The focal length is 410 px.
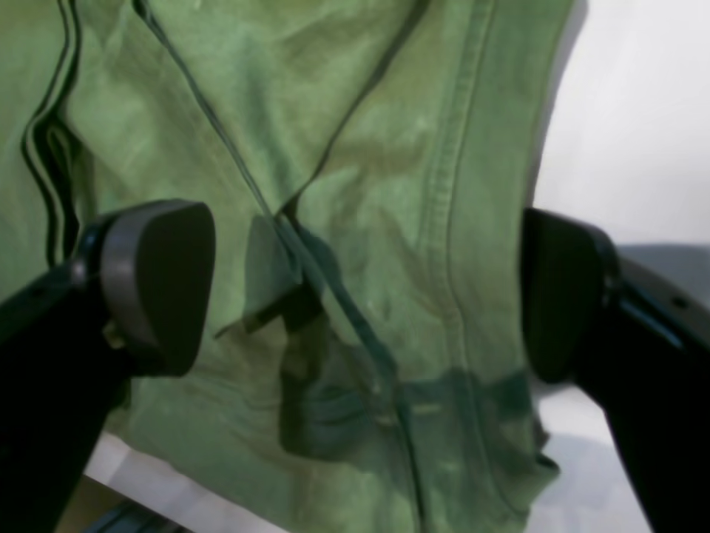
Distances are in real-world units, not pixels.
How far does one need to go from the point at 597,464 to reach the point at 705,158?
8.4cm

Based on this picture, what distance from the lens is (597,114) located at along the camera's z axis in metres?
0.09

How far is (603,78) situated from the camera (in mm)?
90

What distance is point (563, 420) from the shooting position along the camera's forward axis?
105mm

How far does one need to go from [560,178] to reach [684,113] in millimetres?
29

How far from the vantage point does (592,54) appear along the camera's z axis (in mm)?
89

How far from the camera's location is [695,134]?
85mm

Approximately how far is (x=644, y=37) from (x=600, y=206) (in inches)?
1.43

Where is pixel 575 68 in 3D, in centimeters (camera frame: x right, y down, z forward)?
(5.0, -4.5, 9.1)

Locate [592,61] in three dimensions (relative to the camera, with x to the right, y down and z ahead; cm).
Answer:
(5.3, -4.6, 9.0)

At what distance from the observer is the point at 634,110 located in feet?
0.29

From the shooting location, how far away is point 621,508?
0.11 m

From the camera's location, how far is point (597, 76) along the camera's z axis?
0.295ft

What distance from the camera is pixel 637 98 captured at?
0.09 metres

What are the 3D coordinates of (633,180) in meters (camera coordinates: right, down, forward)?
(0.064, -0.020, 0.092)
